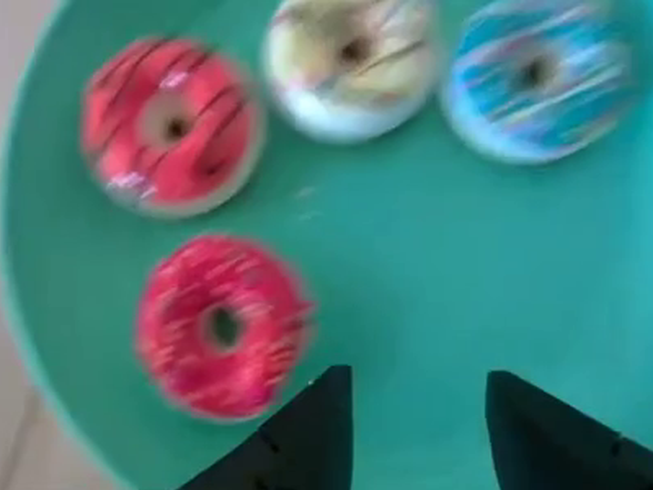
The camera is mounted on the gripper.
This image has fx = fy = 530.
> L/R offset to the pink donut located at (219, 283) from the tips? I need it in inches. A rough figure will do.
Best guess: 2 inches to the left.
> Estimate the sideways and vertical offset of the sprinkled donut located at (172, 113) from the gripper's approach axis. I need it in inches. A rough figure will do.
You'd move 3 inches to the left and 2 inches up.
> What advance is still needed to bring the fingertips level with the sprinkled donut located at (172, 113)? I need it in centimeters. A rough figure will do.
Looks like 5 centimeters.
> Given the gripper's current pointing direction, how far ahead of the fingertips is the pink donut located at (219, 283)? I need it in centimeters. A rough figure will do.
The pink donut located at (219, 283): 3 centimeters.
